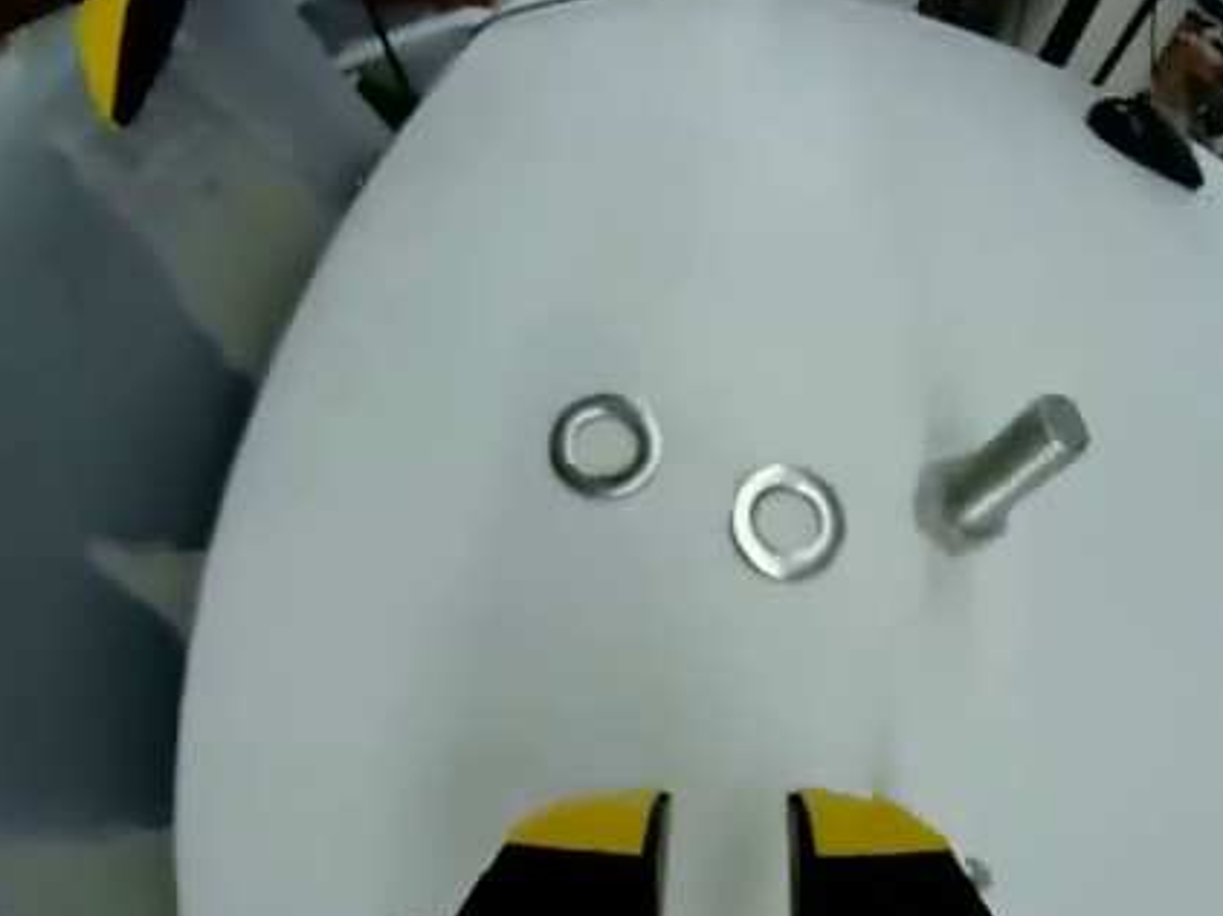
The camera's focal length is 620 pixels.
(1) In this photo, which way should my eyes move to go from the black mouse to the small washer at column 786, row 566, right or left?
[a] left
[b] right
Solution: [a] left
(2) In a pixel editor, which arrow, left or right, would you hold to drag a marker placed on the small washer at column 786, row 566 over to the black mouse?
[a] left
[b] right
Solution: [b] right
(3) For an observer way out past the black mouse and the small washer at column 786, row 566, facing the camera, which would be the background object, the small washer at column 786, row 566 or the black mouse?
[a] the small washer
[b] the black mouse
Solution: [a] the small washer
(4) Turn the image a quarter turn counterclockwise. Which of the small washer at column 786, row 566 or the black mouse would then be further right?
[a] the black mouse
[b] the small washer
Solution: [b] the small washer
(5) Pushing a blind up over this picture from the bottom, which disappears first: the black mouse or the small washer at column 786, row 566?
[a] the small washer
[b] the black mouse
Solution: [a] the small washer
